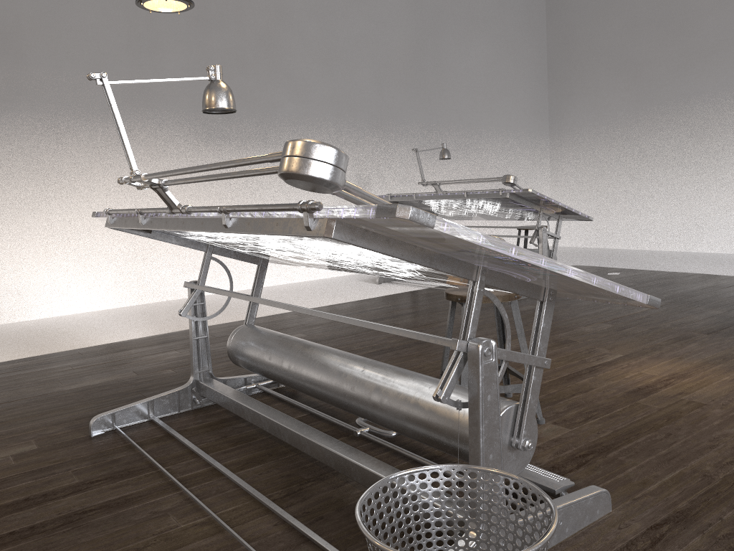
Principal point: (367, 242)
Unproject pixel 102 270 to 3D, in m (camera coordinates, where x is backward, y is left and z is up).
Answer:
(-5.78, 2.40, -0.25)

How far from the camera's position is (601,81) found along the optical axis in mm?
8876

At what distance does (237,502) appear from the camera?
196 centimetres

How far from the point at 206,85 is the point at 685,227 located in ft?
20.0

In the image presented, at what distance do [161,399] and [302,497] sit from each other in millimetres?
1075

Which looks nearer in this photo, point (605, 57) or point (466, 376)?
point (466, 376)

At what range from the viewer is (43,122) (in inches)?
214

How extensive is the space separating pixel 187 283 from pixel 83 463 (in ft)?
2.67

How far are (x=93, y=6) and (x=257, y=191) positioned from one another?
2271 mm

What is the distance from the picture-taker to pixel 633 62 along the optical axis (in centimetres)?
848

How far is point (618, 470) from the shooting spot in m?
2.06

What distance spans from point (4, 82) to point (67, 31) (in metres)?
0.70

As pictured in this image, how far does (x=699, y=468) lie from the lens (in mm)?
2045

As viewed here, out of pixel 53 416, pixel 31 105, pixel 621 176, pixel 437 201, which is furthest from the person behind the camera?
pixel 621 176

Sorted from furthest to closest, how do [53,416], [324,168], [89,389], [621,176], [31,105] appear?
[621,176]
[31,105]
[89,389]
[53,416]
[324,168]

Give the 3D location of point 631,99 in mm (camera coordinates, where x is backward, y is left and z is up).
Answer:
(-8552, -3559, 1924)

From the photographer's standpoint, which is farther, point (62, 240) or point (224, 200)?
point (224, 200)

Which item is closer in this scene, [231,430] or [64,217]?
[231,430]

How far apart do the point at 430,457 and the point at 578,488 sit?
0.51 metres

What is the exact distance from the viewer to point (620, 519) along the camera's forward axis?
1.76 metres

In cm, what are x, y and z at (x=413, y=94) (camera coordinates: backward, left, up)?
(-797, -58, 186)

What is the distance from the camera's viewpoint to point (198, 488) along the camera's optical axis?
81.5 inches

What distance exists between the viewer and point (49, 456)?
2403 mm
